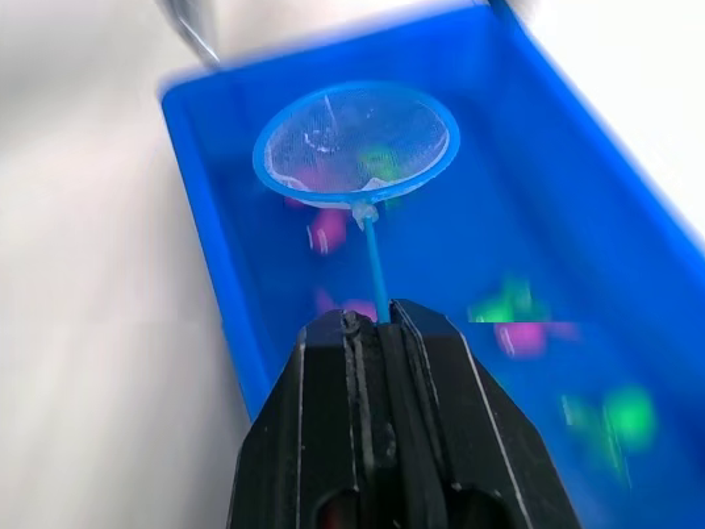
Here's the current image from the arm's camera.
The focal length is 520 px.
<question>How far away does the point at (507, 45) sit from the point where this was shot?</question>
<answer>26.8 centimeters.</answer>
<question>Compute the depth of the point at (575, 159) in camera coordinates.</question>
<answer>24.3 centimeters.</answer>
<question>Need to know the nearer one: the point at (413, 309) or the point at (320, 232).</question>
<answer>The point at (413, 309).</answer>
<question>What's the camera's distance to the point at (12, 267)?</question>
<answer>29.0 centimeters.</answer>
